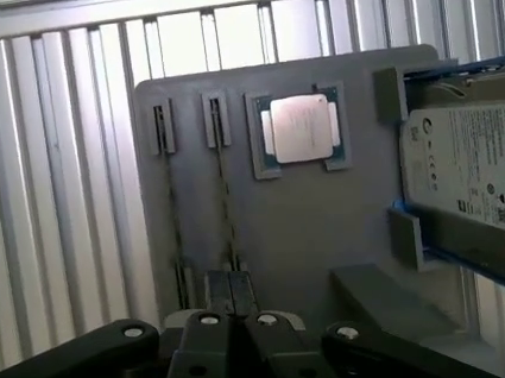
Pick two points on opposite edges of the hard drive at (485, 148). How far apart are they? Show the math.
Physical span ≈ 10.1 cm
Opposite edges: (485, 70), (485, 272)
Span in the image = 272 - 70 = 202 px
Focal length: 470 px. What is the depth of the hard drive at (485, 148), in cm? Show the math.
Distance from the camera = focal length × physical span / span in the image = 470 × 10.1 / 202 = 23.5 cm
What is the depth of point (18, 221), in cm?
32.0
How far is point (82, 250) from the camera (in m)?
0.321
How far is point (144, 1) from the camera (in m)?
0.317
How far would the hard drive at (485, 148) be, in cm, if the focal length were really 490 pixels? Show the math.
Distance from the camera = focal length × physical span / span in the image = 490 × 10.1 / 202 = 24.5 cm
